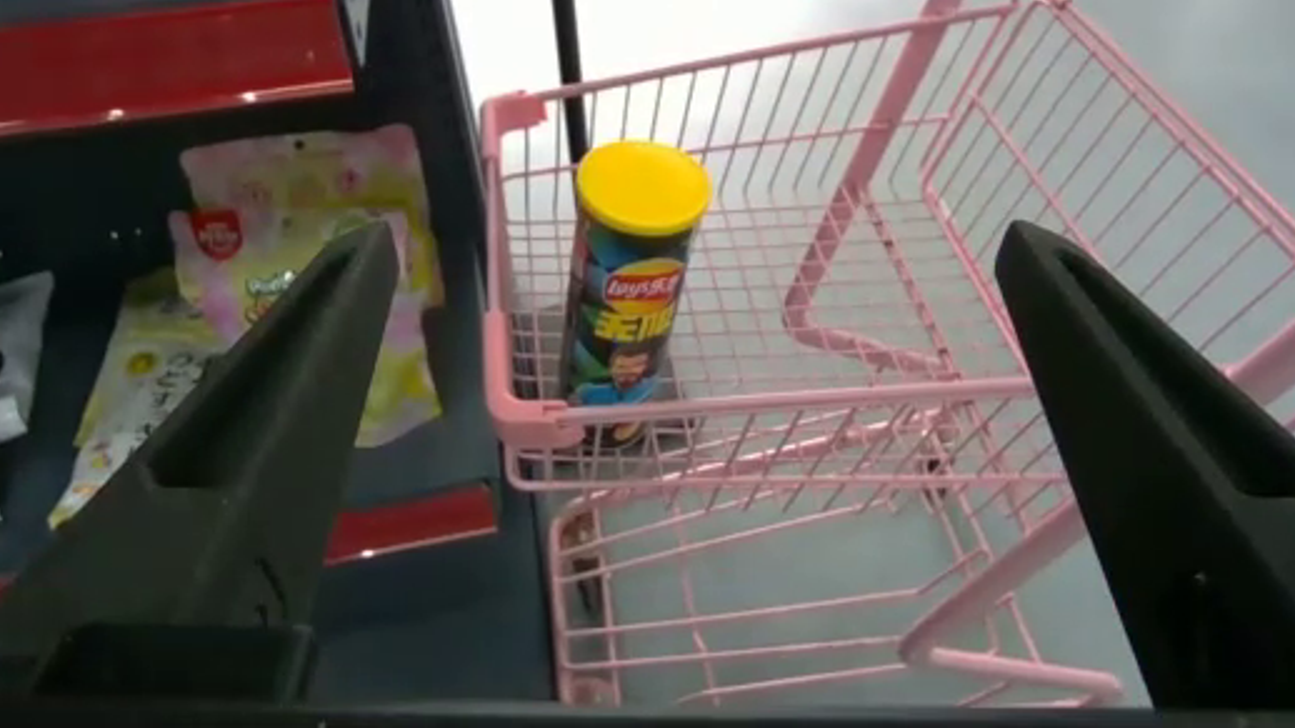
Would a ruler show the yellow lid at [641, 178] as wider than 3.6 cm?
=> Yes
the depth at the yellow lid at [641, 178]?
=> 0.411 m
